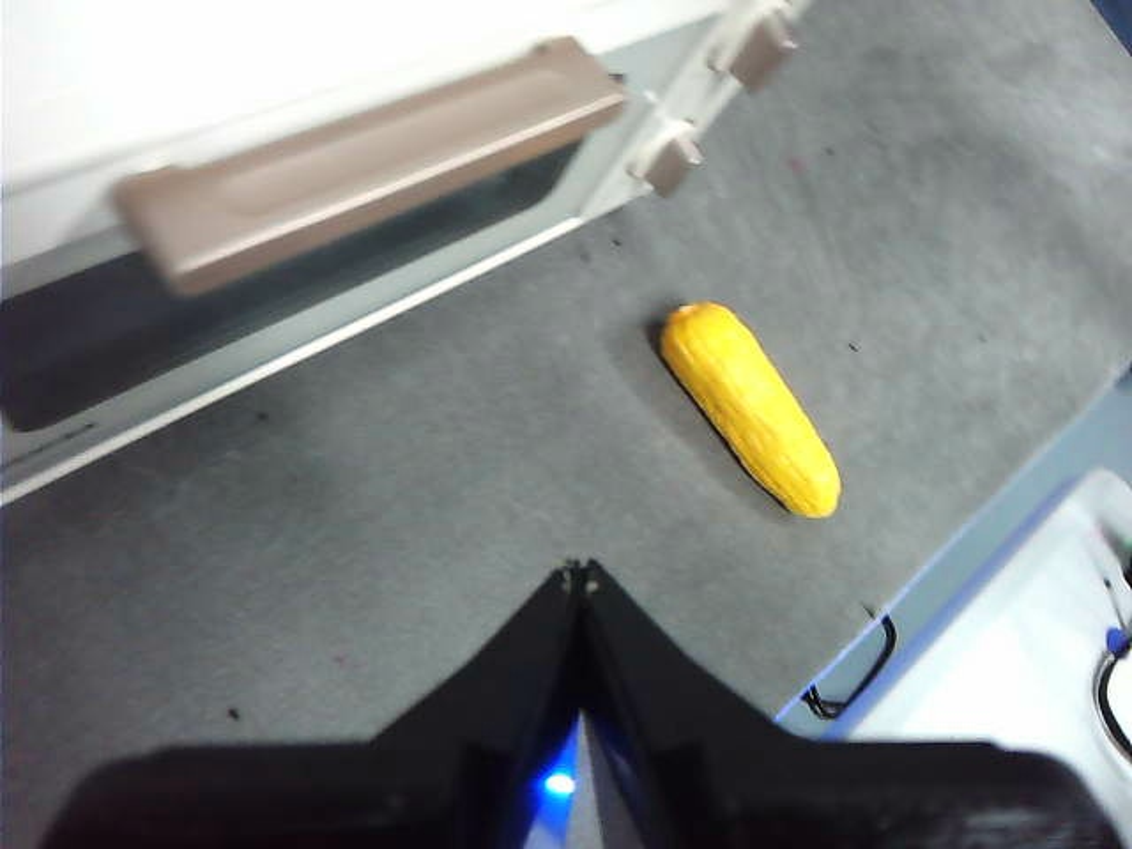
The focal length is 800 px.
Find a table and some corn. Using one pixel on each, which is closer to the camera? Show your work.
Table: pixel (443, 476), depth ≈ 37.6 cm
Corn: pixel (749, 409), depth ≈ 41.6 cm
Depths: 37.6 < 41.6
Answer: table
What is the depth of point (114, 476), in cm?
32.7
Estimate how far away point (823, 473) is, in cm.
42.3
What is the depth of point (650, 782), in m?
0.072
